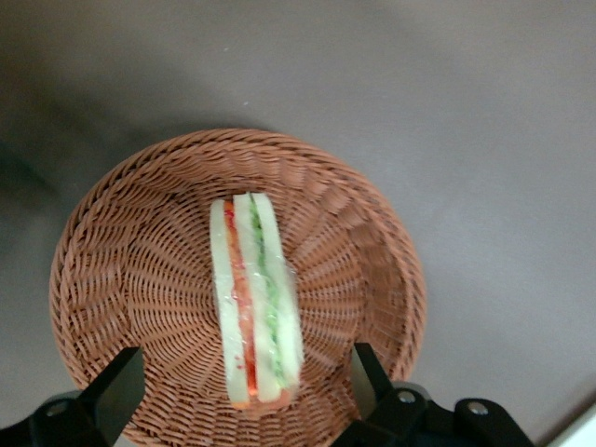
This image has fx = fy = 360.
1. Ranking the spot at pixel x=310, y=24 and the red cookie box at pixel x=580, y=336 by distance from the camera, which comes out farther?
I'd need a view that shows the red cookie box, and this one doesn't.
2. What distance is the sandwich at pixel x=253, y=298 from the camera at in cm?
23.4 cm.
